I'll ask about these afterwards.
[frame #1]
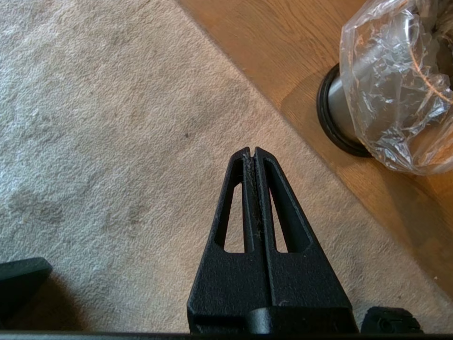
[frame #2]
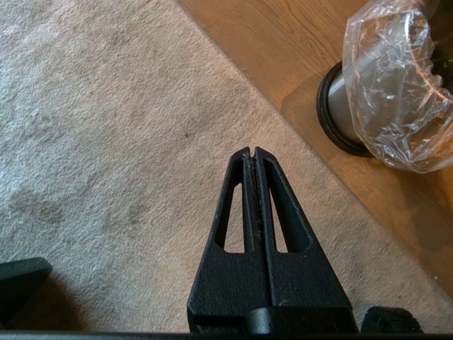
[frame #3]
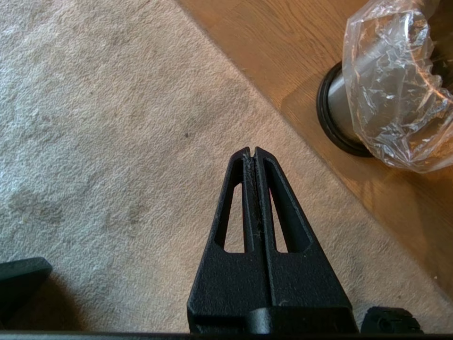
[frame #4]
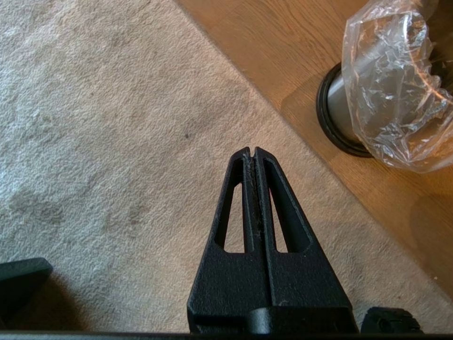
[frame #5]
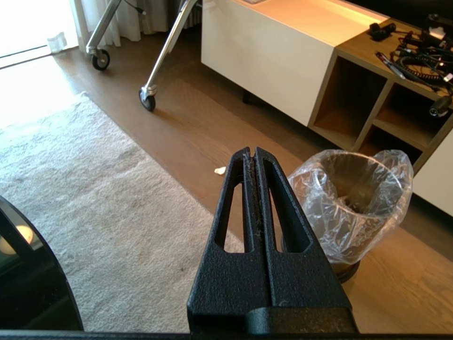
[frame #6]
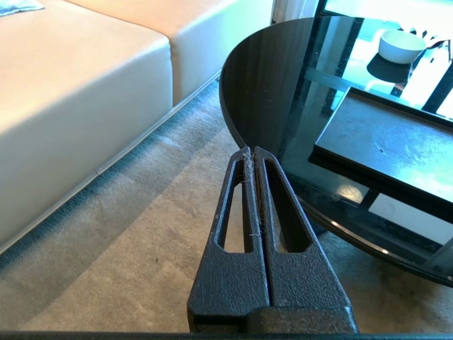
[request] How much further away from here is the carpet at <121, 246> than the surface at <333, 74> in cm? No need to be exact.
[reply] 13 centimetres.
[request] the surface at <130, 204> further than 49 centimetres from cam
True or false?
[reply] True.
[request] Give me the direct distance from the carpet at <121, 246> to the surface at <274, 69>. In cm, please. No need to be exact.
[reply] 65 centimetres.
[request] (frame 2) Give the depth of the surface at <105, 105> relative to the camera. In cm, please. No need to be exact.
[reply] 68 centimetres.
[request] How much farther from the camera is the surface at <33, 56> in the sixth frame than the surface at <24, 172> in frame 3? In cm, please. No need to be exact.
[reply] 10 centimetres.
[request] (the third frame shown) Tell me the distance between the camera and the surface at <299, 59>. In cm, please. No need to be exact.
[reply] 71 centimetres.
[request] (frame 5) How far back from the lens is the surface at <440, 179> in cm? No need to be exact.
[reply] 87 centimetres.
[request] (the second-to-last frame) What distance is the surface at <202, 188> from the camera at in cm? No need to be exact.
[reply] 105 centimetres.
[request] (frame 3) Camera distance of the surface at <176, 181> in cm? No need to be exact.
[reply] 66 centimetres.
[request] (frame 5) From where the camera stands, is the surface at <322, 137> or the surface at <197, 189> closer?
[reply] The surface at <197, 189>.
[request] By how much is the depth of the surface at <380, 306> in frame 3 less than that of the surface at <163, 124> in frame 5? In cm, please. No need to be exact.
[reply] 61 centimetres.
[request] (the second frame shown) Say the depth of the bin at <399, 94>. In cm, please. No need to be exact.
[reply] 40 centimetres.
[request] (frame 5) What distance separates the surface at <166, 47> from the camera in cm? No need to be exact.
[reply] 117 centimetres.
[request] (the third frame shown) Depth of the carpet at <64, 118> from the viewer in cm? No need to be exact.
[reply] 67 centimetres.
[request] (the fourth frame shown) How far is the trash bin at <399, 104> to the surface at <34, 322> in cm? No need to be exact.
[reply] 77 centimetres.
